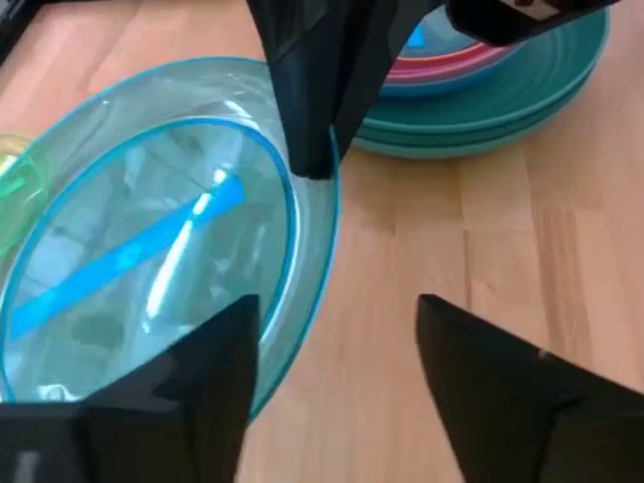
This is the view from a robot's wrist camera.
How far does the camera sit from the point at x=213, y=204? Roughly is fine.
15 cm
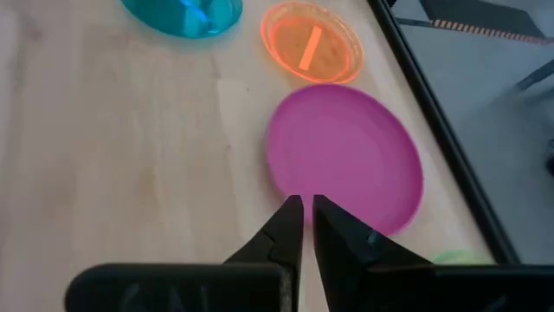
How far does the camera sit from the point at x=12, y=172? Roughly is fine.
23 cm
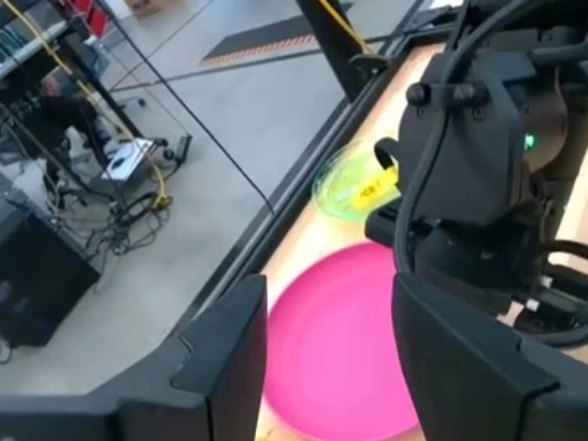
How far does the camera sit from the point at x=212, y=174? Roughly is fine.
282 cm
